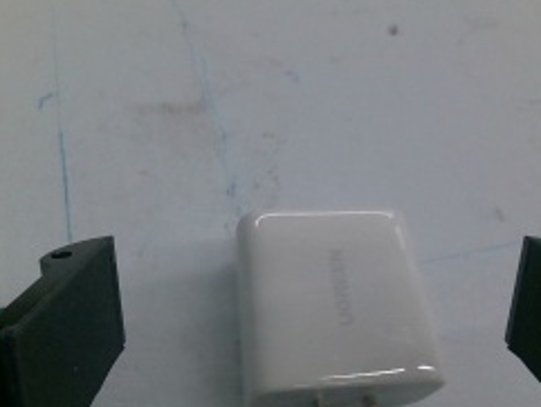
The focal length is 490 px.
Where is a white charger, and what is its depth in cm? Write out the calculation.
Location: (340, 351)
Edge pixels: (244, 343), (432, 333)
Apparent size = √((432 - 244)² + (343 - 333)²) = 188 px
Actual size ≈ 4.5 cm
Distance from the camera = focal length · actual size / apparent size = 490 · 4.5 / 188 = 11.7 cm
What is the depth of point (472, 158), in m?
0.184
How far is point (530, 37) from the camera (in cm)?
22.7
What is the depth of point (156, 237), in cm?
15.4
